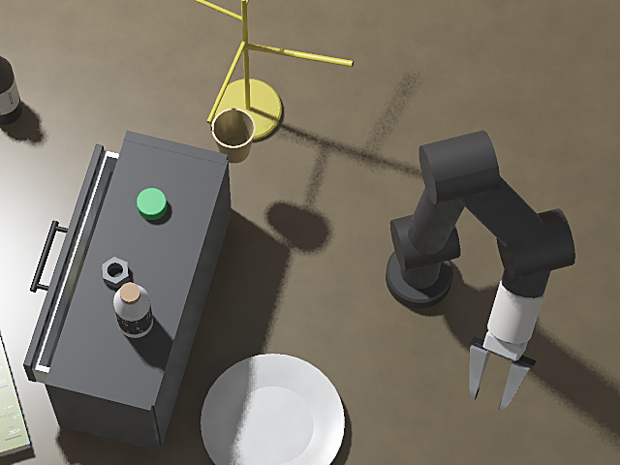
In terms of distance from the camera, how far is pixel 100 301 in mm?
3104

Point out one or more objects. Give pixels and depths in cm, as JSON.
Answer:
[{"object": "cup", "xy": [233, 134], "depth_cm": 326.3}, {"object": "nut", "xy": [112, 264], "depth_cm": 311.4}]

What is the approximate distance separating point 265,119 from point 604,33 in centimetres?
61.2

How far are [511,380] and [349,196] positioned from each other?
56.5 centimetres

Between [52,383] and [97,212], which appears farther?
[97,212]

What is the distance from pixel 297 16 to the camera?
353.7 centimetres

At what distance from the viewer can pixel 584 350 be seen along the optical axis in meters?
3.308

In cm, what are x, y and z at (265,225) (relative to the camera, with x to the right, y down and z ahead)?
(-7.3, -1.2, 338.6)

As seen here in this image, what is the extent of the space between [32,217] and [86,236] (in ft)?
0.630

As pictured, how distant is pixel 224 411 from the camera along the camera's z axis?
3.251 meters

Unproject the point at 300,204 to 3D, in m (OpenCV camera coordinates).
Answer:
(-0.015, -0.046, 3.401)

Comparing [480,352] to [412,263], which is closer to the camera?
[480,352]

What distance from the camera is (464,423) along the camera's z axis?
10.687ft

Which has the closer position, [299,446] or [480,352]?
[480,352]

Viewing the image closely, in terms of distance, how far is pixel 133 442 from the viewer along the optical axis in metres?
3.225

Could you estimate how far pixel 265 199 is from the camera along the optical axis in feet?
11.169

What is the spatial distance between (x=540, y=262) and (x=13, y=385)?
35.81 inches

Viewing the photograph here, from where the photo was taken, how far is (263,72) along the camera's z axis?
3.496 meters
